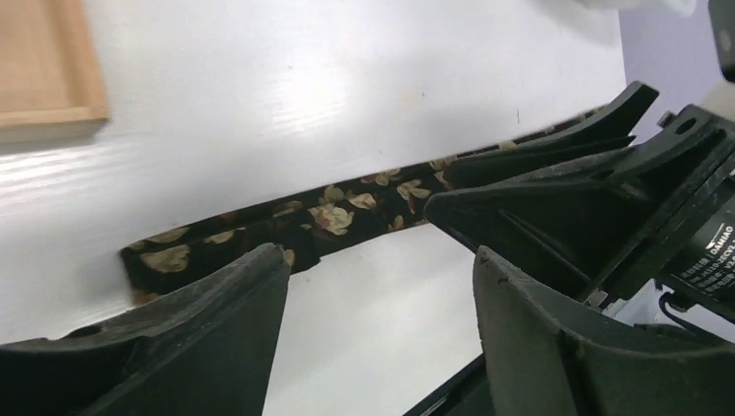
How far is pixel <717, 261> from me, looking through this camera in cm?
17.7 centimeters

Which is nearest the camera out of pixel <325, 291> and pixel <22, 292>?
pixel <22, 292>

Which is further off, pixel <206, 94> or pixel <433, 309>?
pixel <433, 309>

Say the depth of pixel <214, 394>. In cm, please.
9.3 centimeters

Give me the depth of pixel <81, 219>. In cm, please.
21.2 centimeters

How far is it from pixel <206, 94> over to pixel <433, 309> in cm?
24.0 centimeters

